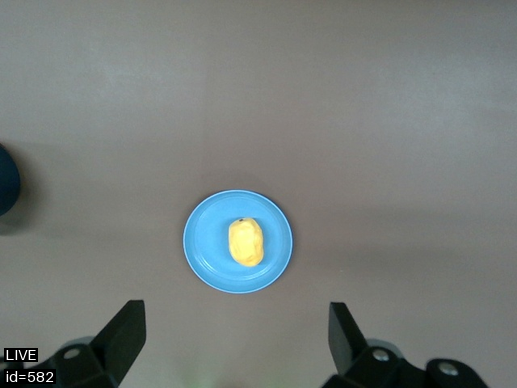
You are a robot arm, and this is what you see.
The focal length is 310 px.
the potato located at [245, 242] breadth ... 0.060 m
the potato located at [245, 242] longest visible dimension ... 0.084 m
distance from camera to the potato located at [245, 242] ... 0.543 m
